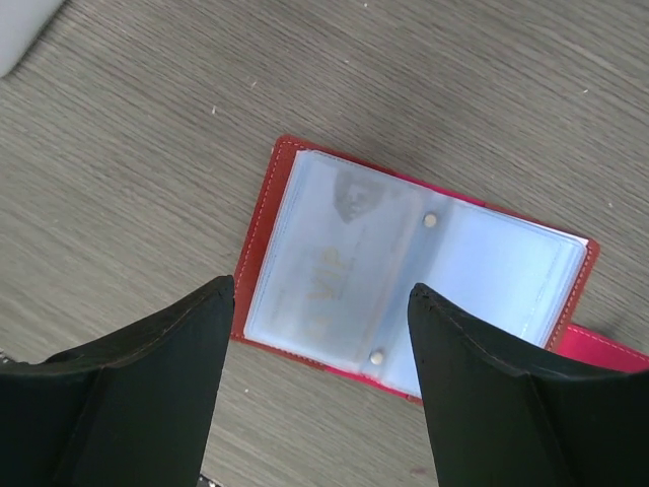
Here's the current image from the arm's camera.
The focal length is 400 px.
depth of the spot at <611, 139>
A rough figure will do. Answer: The depth is 0.18 m.
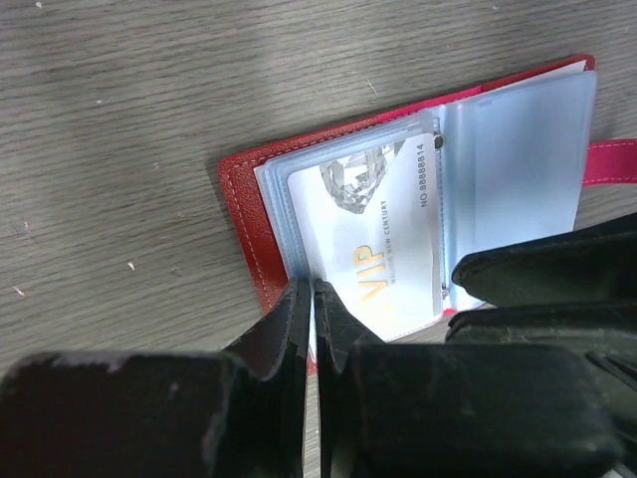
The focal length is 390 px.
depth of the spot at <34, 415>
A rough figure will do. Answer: The depth is 0.03 m.
